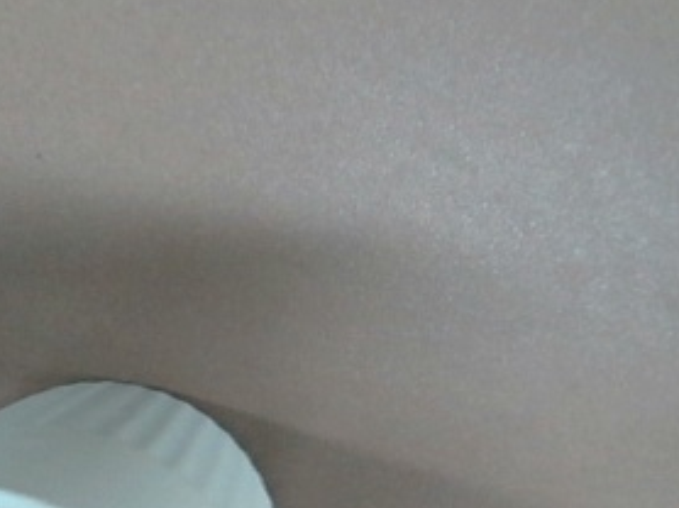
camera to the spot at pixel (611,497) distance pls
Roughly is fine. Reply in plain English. Approximately 8 inches.
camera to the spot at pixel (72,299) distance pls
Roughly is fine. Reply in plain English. Approximately 8 inches.
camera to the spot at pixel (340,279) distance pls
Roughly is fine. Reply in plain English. Approximately 8 inches.
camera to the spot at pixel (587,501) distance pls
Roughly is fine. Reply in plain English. Approximately 8 inches.
